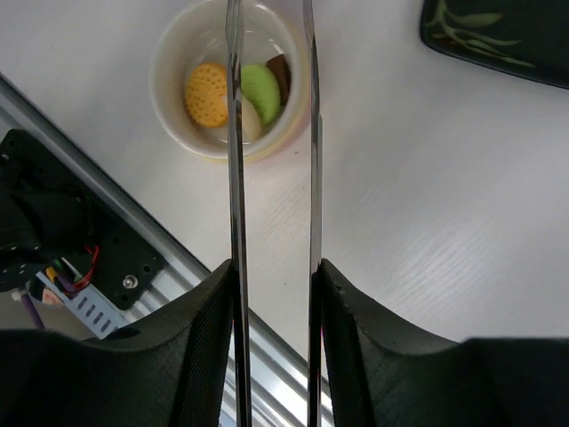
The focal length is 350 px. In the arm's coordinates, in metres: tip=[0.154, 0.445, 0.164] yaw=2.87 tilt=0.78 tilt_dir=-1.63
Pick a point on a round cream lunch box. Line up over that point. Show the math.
Round cream lunch box: pixel (292, 126)
Spot straight below the gripper: (312, 220)
Gap right in the picture ~ -0.011 m
Gap up in the picture ~ 0.072 m
Picture right, in the arm's axes = (cos(yaw), sin(yaw)) = (cos(2.87), sin(2.87)) = (-0.963, 0.268)
Picture up, in the arm's axes = (-sin(yaw), cos(yaw)) = (-0.268, -0.963)
Move = gap right * picture right + gap up * picture up = -0.011 * (-0.963, 0.268) + 0.072 * (-0.268, -0.963) = (-0.009, -0.072) m
New position = tip + move = (0.154, 0.445) + (-0.009, -0.072) = (0.145, 0.373) m
Distance to move = sqrt((-0.009)**2 + (-0.072)**2) = 0.073 m
Already lined up (within 0.02 m)? 0.073 >= 0.02, so no
